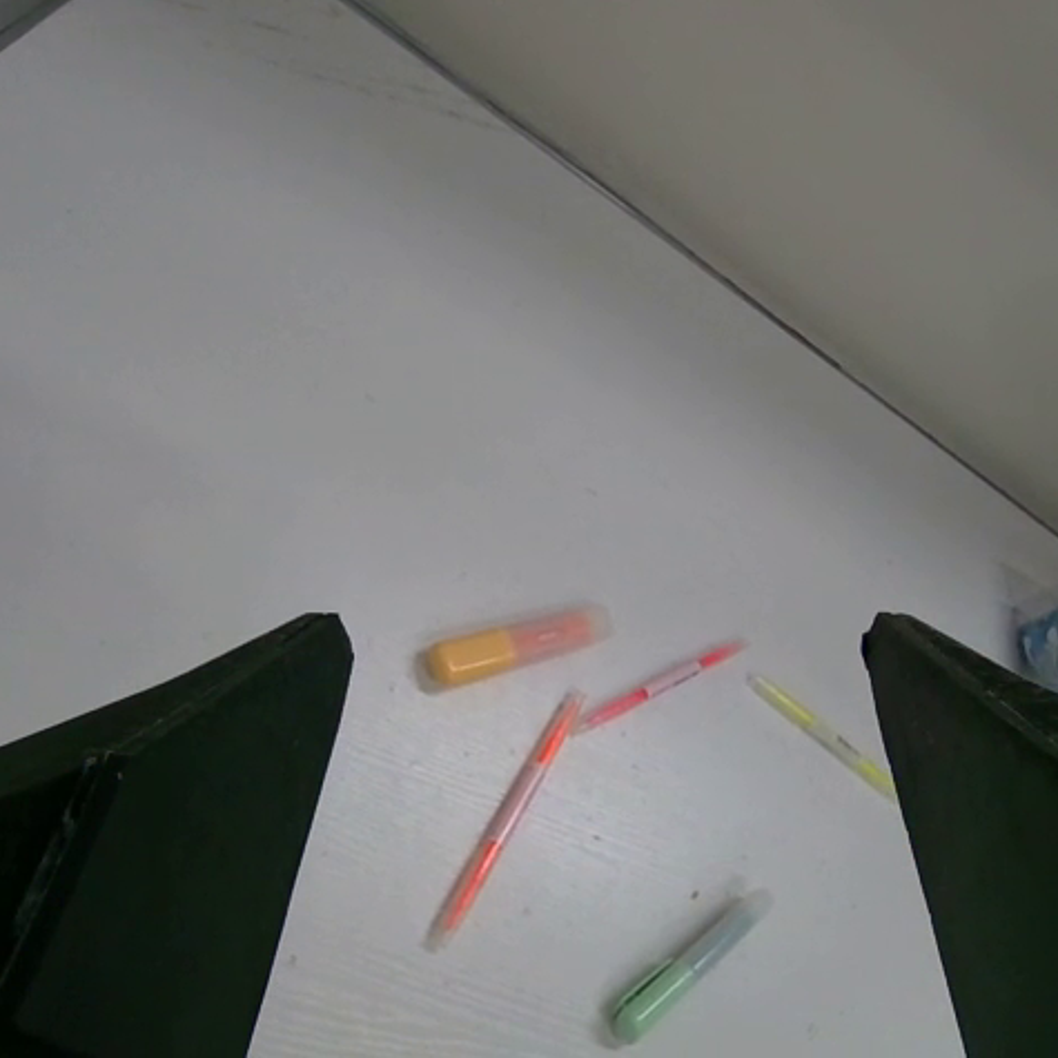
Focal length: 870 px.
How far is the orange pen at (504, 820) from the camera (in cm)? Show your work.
True span: about 15.5 cm
Edge pixels: (431, 950), (579, 690)
Apparent span = sqrt((579 - 431)^2 + (950 - 690)^2) = 299 px
Distance from the camera = focal length * true span / apparent span = 870 * 15.5 / 299 = 45.1 cm
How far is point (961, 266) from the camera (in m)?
0.722
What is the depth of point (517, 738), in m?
0.470
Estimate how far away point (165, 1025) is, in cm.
9.3
